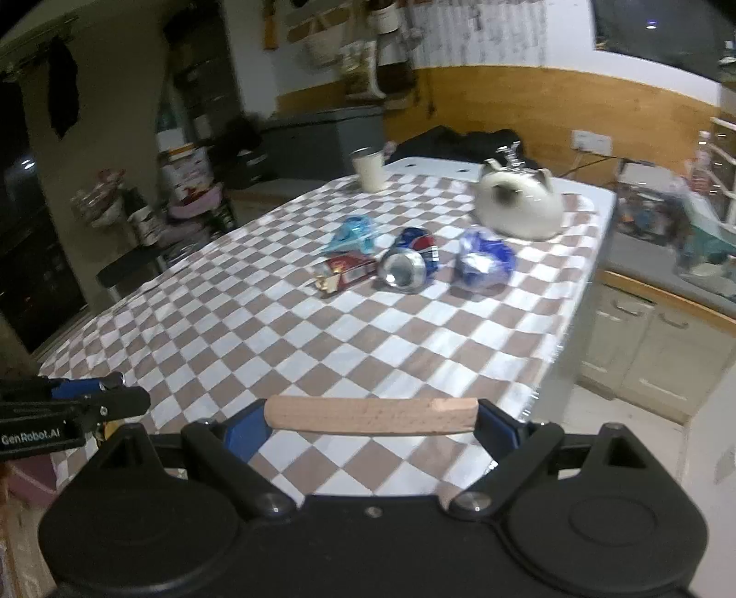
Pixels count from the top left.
[request] How much distance separates the camera from pixel 548,150 (cm)? Leave out the unit.
[reply] 122.0
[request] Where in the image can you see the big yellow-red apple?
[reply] can't see any big yellow-red apple
[request] Can you tell how far pixel 350,264 is from the camera (cm)? Leave out the unit.
[reply] 49.4
[request] Point to the wooden stick, then give the depth in cm.
[reply] 370,415, 12.1 cm
